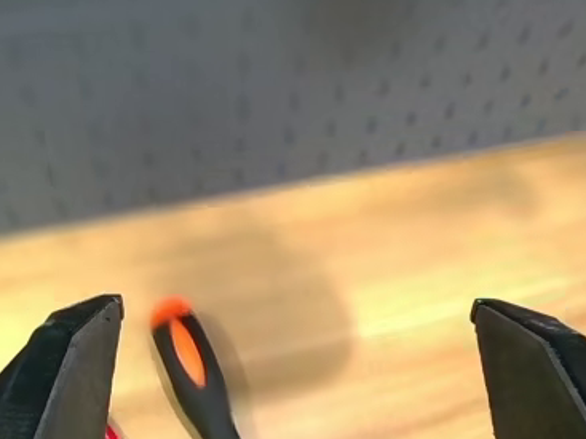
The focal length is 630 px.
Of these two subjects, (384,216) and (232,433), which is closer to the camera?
(232,433)

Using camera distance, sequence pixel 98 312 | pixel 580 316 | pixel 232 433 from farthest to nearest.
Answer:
pixel 580 316
pixel 232 433
pixel 98 312

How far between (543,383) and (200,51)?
21.8cm

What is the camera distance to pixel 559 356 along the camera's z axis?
95 mm

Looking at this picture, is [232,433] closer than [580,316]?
Yes

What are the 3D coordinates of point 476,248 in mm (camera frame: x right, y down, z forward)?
(101, 16, 355)

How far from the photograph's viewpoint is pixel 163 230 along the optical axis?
34.0cm

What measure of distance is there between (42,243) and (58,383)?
25.4 cm

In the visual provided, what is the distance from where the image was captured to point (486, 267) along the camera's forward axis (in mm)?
347

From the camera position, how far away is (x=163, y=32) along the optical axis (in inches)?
10.28

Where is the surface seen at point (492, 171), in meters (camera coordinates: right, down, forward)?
(0.120, -0.028, 0.393)

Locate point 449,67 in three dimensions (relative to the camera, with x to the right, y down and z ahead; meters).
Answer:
(0.079, -0.077, 0.334)

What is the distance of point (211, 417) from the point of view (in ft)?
0.866

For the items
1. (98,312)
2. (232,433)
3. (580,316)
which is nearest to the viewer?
(98,312)

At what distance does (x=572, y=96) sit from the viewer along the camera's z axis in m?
0.388

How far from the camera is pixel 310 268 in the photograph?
0.335 m

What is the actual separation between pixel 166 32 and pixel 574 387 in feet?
0.721

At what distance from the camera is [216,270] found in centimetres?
32.8

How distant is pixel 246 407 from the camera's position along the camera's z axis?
0.927 feet

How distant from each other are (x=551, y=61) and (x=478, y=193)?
0.080 m

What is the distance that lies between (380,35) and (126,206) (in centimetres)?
15.4

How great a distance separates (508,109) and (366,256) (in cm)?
12.3

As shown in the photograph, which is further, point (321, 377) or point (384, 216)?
point (384, 216)
